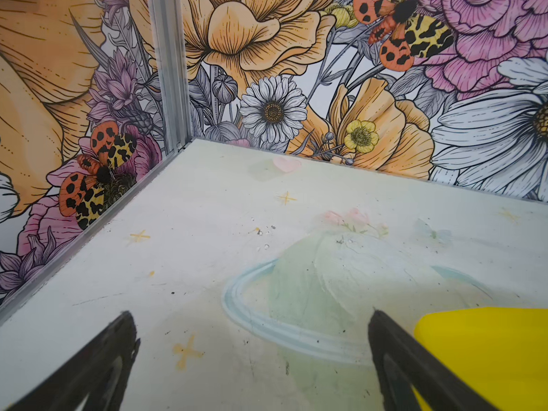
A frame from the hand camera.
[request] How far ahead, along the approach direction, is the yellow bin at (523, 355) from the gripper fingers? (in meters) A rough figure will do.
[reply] 0.03
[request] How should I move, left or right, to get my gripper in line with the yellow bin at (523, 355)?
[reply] right
